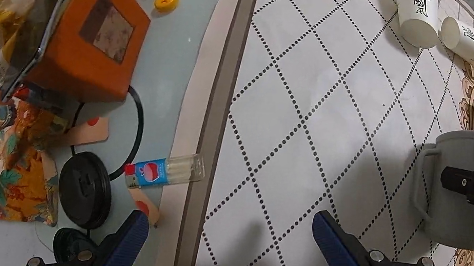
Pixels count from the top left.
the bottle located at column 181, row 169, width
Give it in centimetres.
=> 2.4
